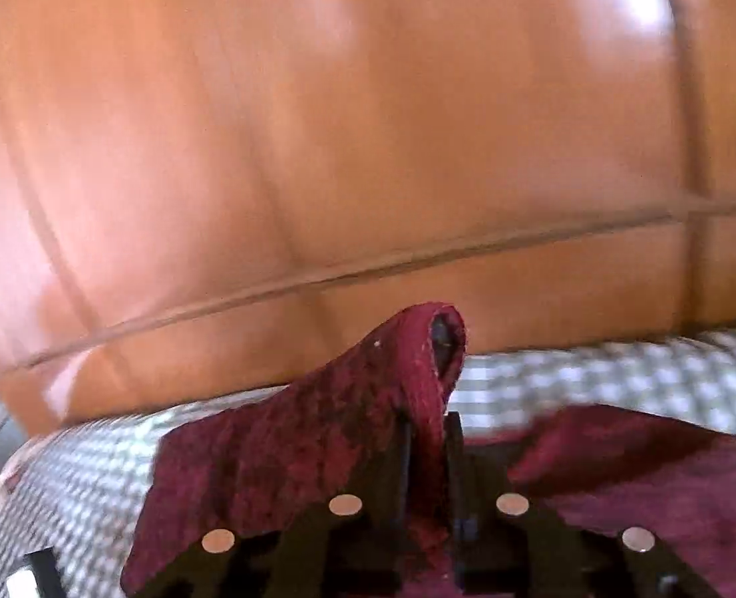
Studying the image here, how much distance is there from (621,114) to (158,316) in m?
0.539

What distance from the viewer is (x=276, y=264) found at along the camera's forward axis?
1.335ft

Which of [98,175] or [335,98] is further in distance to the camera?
[98,175]

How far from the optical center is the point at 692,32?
0.203 meters

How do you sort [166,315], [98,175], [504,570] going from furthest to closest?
[166,315]
[98,175]
[504,570]

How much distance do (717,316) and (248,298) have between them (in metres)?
0.519

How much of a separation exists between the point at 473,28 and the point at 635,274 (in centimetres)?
26.8

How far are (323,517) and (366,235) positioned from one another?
31.6cm

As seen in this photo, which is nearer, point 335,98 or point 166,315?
point 335,98

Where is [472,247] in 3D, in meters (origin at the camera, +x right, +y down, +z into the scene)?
(0.093, -0.047, 0.358)

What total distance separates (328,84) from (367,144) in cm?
6.1

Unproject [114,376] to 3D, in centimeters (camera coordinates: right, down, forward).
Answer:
(-40.9, 11.4, 56.1)

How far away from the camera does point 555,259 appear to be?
348 mm

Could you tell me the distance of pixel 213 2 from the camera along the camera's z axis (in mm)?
272

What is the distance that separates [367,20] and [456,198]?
0.550 ft

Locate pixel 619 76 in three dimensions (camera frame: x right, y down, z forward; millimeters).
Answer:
(190, -182, 246)

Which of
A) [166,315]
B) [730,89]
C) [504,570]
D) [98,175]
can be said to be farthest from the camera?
[166,315]

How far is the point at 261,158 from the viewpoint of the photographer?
0.348 m

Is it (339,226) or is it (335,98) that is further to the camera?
(339,226)

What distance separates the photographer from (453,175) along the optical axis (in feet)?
1.068

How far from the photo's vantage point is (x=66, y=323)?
0.529m

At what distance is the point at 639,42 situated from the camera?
0.740ft

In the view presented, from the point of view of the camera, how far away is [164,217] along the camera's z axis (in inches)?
15.81
